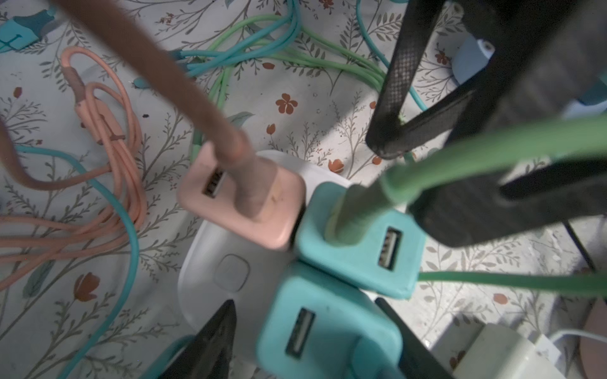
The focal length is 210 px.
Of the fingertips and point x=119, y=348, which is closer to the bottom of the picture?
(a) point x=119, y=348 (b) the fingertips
a
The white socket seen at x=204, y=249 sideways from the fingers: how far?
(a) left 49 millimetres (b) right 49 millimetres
a
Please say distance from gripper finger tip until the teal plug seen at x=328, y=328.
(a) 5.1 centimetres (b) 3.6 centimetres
b
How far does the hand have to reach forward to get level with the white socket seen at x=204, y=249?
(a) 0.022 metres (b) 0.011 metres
a
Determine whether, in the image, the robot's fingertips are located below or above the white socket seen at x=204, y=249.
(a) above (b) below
b
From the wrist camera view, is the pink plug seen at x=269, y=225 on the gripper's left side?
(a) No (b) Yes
b
